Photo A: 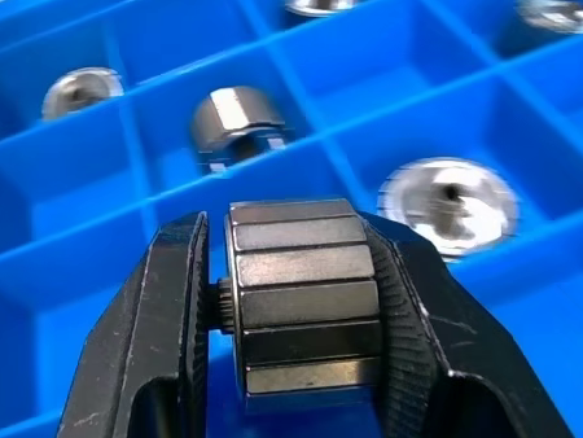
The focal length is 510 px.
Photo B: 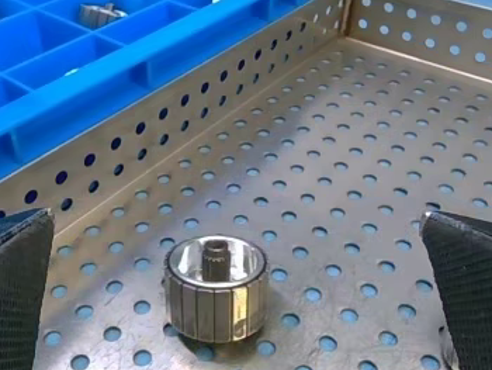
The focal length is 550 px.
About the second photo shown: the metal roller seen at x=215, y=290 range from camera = 176 mm
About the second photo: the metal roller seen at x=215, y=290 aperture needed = 34 mm
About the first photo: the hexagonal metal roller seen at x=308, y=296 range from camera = 79 mm
